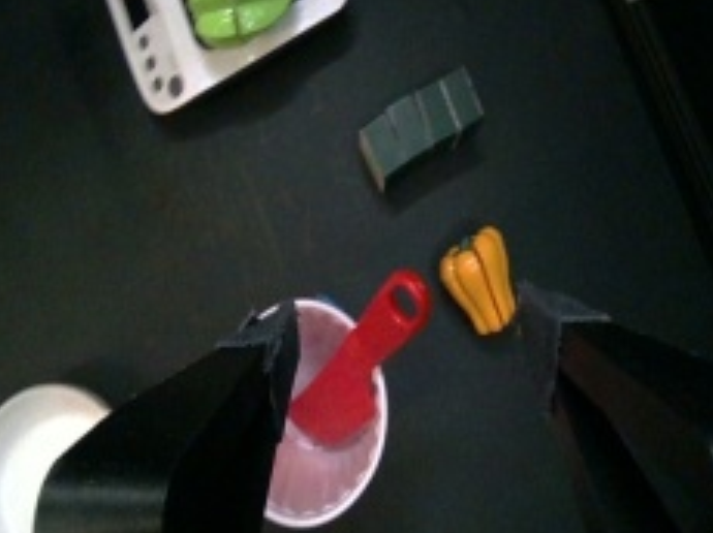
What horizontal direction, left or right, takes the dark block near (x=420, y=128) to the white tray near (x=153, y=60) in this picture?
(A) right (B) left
(B) left
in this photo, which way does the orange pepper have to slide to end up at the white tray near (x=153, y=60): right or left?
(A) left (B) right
(A) left
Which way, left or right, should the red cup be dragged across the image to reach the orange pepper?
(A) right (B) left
(A) right
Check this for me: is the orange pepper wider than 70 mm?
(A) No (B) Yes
(A) No
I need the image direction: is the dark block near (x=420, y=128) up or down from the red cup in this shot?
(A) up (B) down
(A) up
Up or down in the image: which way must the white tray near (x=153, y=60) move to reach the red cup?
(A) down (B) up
(A) down
